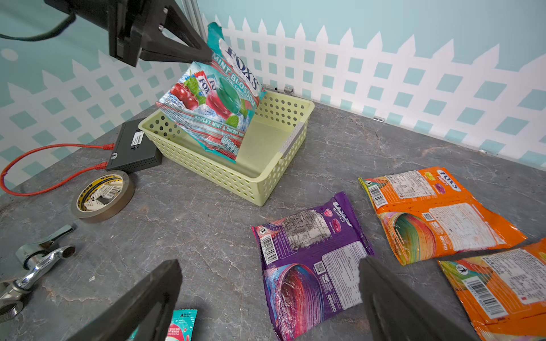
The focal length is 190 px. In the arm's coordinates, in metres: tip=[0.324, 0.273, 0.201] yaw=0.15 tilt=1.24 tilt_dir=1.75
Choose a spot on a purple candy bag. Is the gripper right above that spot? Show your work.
Purple candy bag: pixel (313, 245)
Spot straight below the gripper: (281, 326)
Error right in the image ~ 0.049 m
Error up in the image ~ 0.082 m
Image right, in the arm's axes = (cos(yaw), sin(yaw)) = (cos(0.15), sin(0.15)) = (0.989, 0.149)
Image up, in the arm's axes = (-sin(yaw), cos(yaw)) = (-0.149, 0.989)
Move = error right * image right + error up * image up = 0.049 * (0.989, 0.149) + 0.082 * (-0.149, 0.989) = (0.036, 0.088) m
Target = tip + move = (0.324, 0.273) + (0.036, 0.088) = (0.360, 0.361) m
Length of the move = sqrt(0.036**2 + 0.088**2) = 0.095 m
Lined up (within 0.02 m)? 0.095 >= 0.02, so no
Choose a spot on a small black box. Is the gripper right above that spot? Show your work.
Small black box: pixel (135, 155)
Spot straight below the gripper: (281, 326)
Error right in the image ~ -0.305 m
Error up in the image ~ 0.270 m
Image right, in the arm's axes = (cos(yaw), sin(yaw)) = (cos(0.15), sin(0.15)) = (0.989, 0.149)
Image up, in the arm's axes = (-sin(yaw), cos(yaw)) = (-0.149, 0.989)
Move = error right * image right + error up * image up = -0.305 * (0.989, 0.149) + 0.270 * (-0.149, 0.989) = (-0.342, 0.222) m
Target = tip + move = (0.324, 0.273) + (-0.342, 0.222) = (-0.018, 0.495) m
Length of the move = sqrt((-0.342)**2 + 0.222**2) = 0.408 m
Lined up (within 0.02 m)? 0.408 >= 0.02, so no
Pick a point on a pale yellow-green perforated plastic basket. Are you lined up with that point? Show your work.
Pale yellow-green perforated plastic basket: pixel (275, 134)
Spot straight below the gripper: (281, 326)
Error right in the image ~ -0.002 m
Error up in the image ~ 0.337 m
Image right, in the arm's axes = (cos(yaw), sin(yaw)) = (cos(0.15), sin(0.15)) = (0.989, 0.149)
Image up, in the arm's axes = (-sin(yaw), cos(yaw)) = (-0.149, 0.989)
Move = error right * image right + error up * image up = -0.002 * (0.989, 0.149) + 0.337 * (-0.149, 0.989) = (-0.052, 0.333) m
Target = tip + move = (0.324, 0.273) + (-0.052, 0.333) = (0.272, 0.606) m
Length of the move = sqrt((-0.052)**2 + 0.333**2) = 0.337 m
Lined up (within 0.02 m)? 0.337 >= 0.02, so no
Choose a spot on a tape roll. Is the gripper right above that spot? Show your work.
Tape roll: pixel (90, 216)
Spot straight below the gripper: (281, 326)
Error right in the image ~ -0.327 m
Error up in the image ~ 0.139 m
Image right, in the arm's axes = (cos(yaw), sin(yaw)) = (cos(0.15), sin(0.15)) = (0.989, 0.149)
Image up, in the arm's axes = (-sin(yaw), cos(yaw)) = (-0.149, 0.989)
Move = error right * image right + error up * image up = -0.327 * (0.989, 0.149) + 0.139 * (-0.149, 0.989) = (-0.344, 0.089) m
Target = tip + move = (0.324, 0.273) + (-0.344, 0.089) = (-0.020, 0.362) m
Length of the move = sqrt((-0.344)**2 + 0.089**2) = 0.355 m
Lined up (within 0.02 m)? 0.355 >= 0.02, so no
